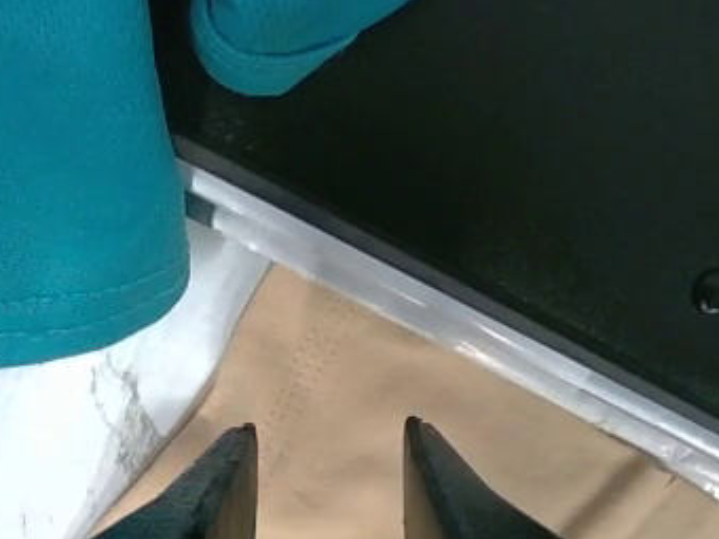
Operator: Which half of the picture (left or right) would you mask so that the part of the board seen at (662,106) stays visible?
Options: right | left
Robot: left
Operator: If the left and right halves of the photo were swapped, would the part of the board seen at (662,106) end up in the right half?
Options: yes | no
Robot: no
